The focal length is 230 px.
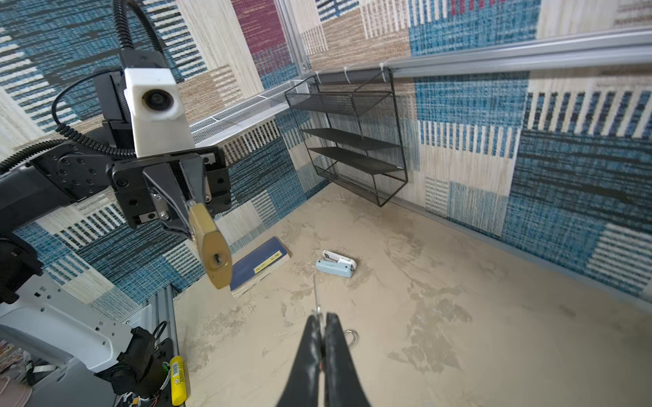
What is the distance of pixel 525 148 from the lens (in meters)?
0.427

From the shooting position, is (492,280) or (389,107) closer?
(492,280)

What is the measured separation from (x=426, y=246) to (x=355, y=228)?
8.17 inches

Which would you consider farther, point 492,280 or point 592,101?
point 492,280

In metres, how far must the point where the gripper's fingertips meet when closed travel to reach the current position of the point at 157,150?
0.216

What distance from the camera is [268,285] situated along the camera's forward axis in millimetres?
647

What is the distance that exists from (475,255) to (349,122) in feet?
1.670

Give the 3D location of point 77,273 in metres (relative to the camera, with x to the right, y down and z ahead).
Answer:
(-0.683, 0.190, 0.638)

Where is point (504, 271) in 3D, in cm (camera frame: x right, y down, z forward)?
(38.2, 13.8, 48.0)

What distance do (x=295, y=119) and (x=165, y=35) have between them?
1.399 feet

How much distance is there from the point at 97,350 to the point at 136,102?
0.471 meters

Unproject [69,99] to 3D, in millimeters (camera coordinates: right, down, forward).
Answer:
(-586, -220, 531)

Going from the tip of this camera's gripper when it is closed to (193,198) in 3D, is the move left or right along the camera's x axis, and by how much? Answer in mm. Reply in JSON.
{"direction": "left", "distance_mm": 111}

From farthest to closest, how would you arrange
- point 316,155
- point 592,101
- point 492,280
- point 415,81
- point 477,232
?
point 316,155 > point 477,232 > point 415,81 > point 492,280 > point 592,101

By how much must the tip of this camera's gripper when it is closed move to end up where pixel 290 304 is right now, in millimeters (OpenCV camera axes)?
(-79, 195, 484)

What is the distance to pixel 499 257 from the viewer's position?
50.5 cm

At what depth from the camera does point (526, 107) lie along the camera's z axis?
0.394m

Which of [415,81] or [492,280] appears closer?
[492,280]

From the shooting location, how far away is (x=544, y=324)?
39.4 centimetres

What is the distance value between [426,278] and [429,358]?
0.154 metres

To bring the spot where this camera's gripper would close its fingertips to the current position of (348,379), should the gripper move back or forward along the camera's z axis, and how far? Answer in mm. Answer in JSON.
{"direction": "back", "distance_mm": 31}

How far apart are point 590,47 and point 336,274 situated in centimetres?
55.6

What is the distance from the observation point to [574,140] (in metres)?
0.368

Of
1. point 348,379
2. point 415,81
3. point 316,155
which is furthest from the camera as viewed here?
point 316,155

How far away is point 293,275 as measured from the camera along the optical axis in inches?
25.50

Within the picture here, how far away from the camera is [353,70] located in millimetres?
592

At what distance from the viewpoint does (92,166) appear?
255mm
